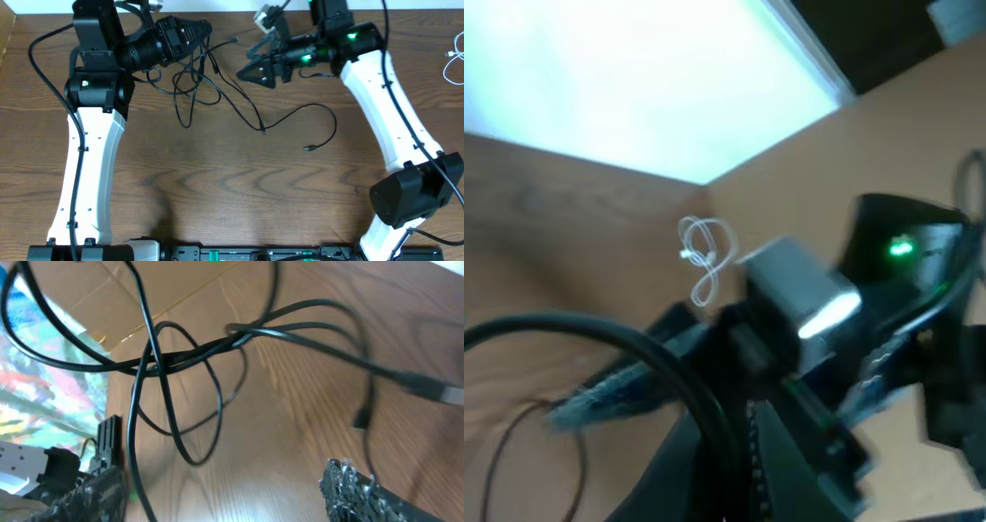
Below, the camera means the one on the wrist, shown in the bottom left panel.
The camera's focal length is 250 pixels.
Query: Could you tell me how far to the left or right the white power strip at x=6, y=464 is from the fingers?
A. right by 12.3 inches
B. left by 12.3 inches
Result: B
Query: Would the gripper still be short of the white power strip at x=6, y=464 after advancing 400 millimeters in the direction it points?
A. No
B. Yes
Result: A
